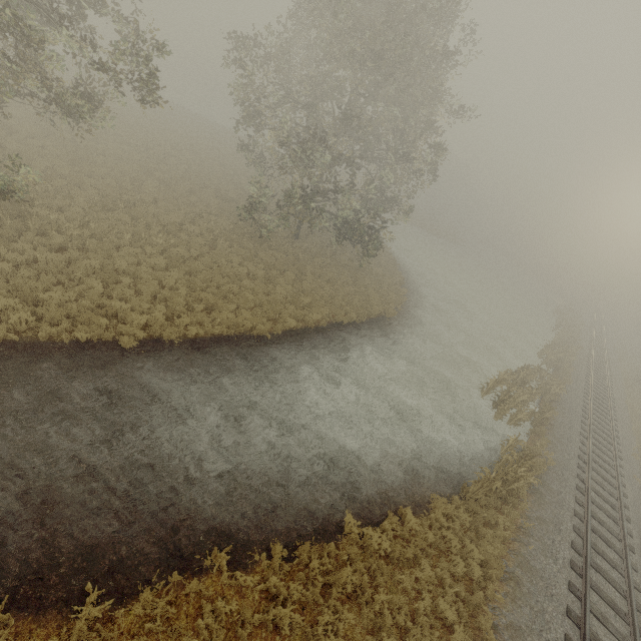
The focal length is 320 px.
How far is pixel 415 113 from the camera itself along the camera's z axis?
19891 millimetres

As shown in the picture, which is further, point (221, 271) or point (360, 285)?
point (360, 285)

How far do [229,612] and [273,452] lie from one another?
4.31m

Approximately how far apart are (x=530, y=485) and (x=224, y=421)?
13.6 meters

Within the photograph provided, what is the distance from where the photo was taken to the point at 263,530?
8.58m

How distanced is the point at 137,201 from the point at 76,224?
5.37 meters

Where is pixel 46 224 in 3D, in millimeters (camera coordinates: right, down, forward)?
(-11719, -4092, 13711)

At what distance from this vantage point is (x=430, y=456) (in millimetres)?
13578

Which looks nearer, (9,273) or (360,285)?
(9,273)

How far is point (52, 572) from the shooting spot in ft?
20.8

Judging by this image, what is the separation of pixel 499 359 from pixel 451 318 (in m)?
4.89

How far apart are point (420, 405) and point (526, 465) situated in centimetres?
488

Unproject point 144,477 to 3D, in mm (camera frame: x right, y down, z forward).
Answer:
(-4589, 4092, 8367)

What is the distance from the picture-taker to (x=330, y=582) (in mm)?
8125

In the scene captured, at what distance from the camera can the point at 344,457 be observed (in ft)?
38.2

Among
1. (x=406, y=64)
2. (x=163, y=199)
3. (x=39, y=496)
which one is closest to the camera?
(x=39, y=496)

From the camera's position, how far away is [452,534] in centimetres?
1012

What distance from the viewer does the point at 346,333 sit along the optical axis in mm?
18250

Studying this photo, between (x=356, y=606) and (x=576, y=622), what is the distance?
23.2 feet

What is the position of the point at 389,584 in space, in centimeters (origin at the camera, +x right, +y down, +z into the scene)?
(189, 727, 883)

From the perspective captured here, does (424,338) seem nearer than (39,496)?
No

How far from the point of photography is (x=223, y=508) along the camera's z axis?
8.59m

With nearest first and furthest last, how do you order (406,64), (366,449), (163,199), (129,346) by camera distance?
1. (129,346)
2. (366,449)
3. (406,64)
4. (163,199)
